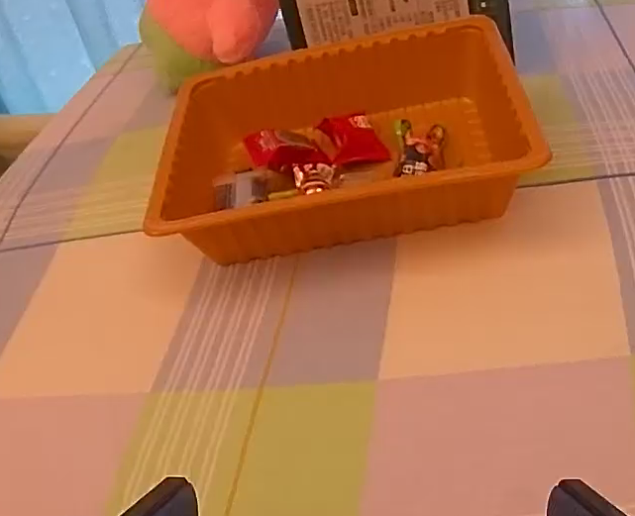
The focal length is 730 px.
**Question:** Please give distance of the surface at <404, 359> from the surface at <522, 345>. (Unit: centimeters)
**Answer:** about 6.9 cm

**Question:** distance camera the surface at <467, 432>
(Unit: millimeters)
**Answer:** about 375 mm

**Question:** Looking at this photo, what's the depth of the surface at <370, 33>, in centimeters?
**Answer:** about 64.6 cm

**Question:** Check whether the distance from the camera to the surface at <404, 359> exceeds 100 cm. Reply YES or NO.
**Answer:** NO

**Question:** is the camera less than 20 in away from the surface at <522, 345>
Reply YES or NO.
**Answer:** YES

